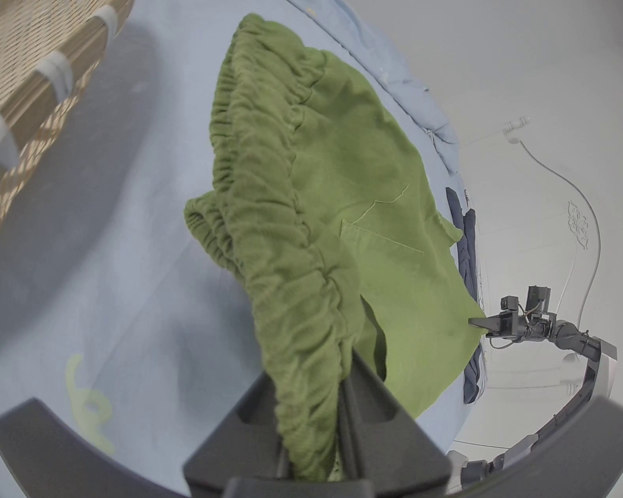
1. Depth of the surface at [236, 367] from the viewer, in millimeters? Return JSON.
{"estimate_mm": 106}
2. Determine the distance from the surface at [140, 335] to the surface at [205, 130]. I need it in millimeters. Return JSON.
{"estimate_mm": 129}
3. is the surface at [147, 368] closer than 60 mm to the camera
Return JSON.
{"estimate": false}
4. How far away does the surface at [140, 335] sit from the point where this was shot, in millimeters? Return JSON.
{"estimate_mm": 77}
